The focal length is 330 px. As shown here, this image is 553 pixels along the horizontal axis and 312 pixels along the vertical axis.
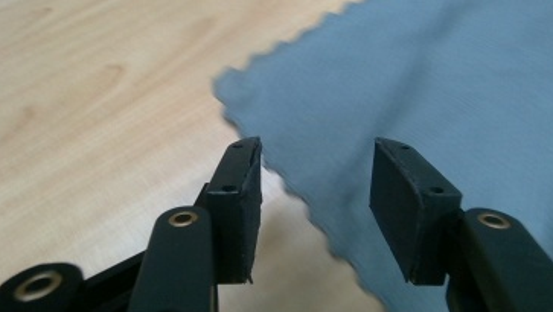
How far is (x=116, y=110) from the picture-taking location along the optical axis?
146 mm

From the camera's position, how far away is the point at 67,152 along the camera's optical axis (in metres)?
0.14

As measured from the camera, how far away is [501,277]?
0.05 m

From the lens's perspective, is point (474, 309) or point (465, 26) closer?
point (474, 309)

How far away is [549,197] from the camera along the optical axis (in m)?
0.12

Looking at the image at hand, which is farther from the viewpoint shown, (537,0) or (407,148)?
(537,0)

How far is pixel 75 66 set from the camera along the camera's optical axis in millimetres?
159

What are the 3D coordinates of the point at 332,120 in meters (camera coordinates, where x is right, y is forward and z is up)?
(0.023, 0.135, 0.014)

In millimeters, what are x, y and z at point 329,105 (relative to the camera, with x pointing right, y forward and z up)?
(23, 139, 21)

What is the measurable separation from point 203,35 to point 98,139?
0.07 metres

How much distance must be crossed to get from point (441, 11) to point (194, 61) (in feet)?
0.40

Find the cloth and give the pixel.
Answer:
[456, 78]

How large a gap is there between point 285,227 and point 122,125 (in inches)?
3.26

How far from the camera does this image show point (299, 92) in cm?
14.3

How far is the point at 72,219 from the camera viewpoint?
0.13 m

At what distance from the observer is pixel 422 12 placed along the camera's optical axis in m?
0.16

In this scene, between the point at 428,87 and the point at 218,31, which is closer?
the point at 428,87
